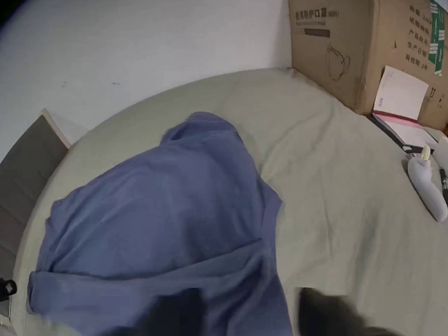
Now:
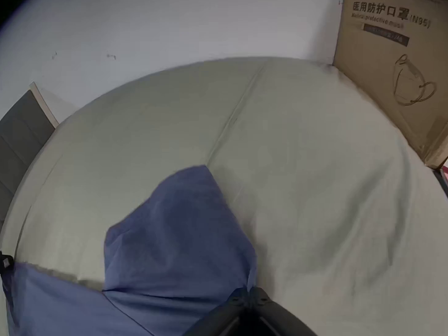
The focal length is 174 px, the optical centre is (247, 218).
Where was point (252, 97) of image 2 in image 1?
[228, 99]
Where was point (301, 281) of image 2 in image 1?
[256, 161]
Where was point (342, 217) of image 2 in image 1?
[279, 138]
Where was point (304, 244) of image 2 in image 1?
[257, 149]
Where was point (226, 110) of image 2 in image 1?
[213, 108]
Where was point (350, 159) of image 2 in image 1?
[287, 117]
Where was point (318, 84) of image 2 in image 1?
[275, 84]
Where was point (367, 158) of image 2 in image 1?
[300, 115]
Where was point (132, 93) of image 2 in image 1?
[143, 110]
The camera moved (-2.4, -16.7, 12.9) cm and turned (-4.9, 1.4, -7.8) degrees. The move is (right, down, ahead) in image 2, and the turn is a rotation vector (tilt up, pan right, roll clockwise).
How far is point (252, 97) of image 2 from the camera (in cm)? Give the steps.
In image 1: (228, 99)
Lens distortion: too large to triangulate
Depth: about 27.8 cm
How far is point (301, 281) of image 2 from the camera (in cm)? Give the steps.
In image 1: (256, 161)
Lens distortion: small
Corrected for the turn = (256, 161) rotated by (4.9, -1.4, 7.8) degrees = (261, 146)
Shift in y = 146 - 281 = -135 px
Pixels from centre = 146 - 218 = -72 px
Depth = (focal length * move down - pixels from centre * move ahead) / shift = (174 * (-16.7) - (-72) * 12.9) / (-135) = (-2905.8 - (-928.8)) / (-135) = -1977 / (-135) = 14.6 cm
